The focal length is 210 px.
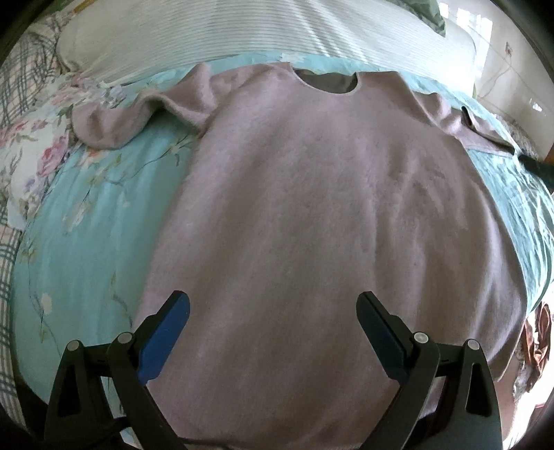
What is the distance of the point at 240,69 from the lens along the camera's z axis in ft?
1.108

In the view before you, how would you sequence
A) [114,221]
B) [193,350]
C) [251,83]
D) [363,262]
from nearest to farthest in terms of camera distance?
[193,350], [363,262], [114,221], [251,83]

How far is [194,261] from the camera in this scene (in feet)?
0.568

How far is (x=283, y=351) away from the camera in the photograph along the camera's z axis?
0.141m

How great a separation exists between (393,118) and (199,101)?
324 mm

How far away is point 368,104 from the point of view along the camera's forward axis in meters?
0.302

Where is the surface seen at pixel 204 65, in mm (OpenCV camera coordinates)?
(-127, -312, 295)

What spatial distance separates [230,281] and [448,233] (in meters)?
0.237

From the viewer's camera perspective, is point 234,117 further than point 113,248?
Yes

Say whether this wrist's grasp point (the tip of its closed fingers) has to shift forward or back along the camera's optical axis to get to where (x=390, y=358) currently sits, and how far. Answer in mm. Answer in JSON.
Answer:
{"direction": "back", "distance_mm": 66}

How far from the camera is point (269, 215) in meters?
0.192

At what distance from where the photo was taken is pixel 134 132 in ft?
0.913

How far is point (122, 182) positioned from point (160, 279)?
17.0 cm

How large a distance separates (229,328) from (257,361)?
0.033 m

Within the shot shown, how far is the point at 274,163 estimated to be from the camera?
0.213 metres

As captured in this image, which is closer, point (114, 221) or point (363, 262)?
point (363, 262)

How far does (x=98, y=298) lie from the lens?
0.163m

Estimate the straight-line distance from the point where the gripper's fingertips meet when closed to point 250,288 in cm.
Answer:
4.0

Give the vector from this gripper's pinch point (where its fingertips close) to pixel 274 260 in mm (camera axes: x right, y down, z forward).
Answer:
(1, -11, 46)

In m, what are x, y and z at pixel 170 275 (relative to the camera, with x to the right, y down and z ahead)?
(-0.088, 0.038, 0.167)

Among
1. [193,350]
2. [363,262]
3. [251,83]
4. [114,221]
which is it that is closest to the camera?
[193,350]

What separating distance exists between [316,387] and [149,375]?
12.2 centimetres

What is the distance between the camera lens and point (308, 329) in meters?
0.149

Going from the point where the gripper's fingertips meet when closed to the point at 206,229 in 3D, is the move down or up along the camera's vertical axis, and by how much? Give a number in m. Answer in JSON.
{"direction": "up", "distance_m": 0.037}

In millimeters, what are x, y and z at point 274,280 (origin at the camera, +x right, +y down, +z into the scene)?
(2, 40, 169)

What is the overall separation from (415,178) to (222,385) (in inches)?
11.50
